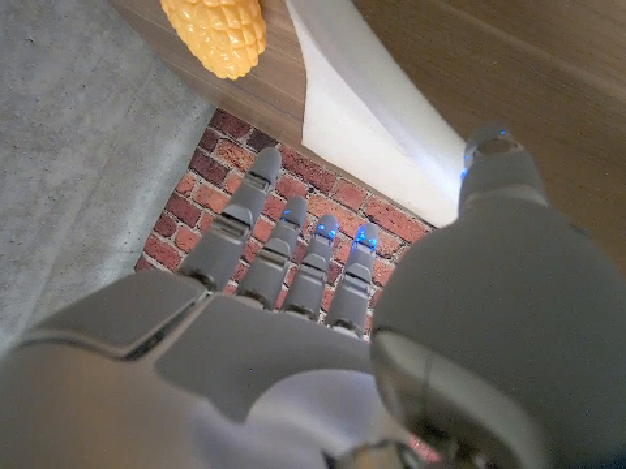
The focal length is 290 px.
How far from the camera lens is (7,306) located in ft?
2.211

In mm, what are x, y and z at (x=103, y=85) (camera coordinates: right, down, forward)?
(-450, -296, 651)

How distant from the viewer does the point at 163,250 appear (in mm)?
892

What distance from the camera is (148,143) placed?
836 mm

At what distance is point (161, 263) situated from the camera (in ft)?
2.929

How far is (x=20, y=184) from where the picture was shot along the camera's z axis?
58.8 cm

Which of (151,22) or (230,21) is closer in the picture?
(230,21)

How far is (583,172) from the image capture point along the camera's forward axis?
0.938 ft

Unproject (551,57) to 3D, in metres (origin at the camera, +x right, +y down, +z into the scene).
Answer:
(0.172, -0.118, 0.209)

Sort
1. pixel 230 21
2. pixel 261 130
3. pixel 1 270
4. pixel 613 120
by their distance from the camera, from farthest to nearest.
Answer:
pixel 261 130 > pixel 1 270 > pixel 230 21 > pixel 613 120

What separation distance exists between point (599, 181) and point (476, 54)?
0.183 meters

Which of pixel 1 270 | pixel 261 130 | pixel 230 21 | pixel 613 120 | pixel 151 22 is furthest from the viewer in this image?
pixel 261 130

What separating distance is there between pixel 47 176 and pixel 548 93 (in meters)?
0.844

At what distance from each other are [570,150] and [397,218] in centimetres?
55.0

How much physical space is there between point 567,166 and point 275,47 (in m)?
0.363

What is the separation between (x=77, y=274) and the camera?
813 millimetres

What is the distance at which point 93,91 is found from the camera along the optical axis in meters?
0.636

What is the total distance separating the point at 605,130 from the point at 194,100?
970 millimetres

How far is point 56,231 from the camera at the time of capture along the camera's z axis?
701 mm

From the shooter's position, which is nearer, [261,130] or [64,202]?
[64,202]

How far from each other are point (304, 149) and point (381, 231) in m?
0.301

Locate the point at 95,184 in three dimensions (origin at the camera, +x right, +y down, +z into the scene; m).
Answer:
(-0.535, -0.113, 0.739)

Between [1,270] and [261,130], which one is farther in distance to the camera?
[261,130]
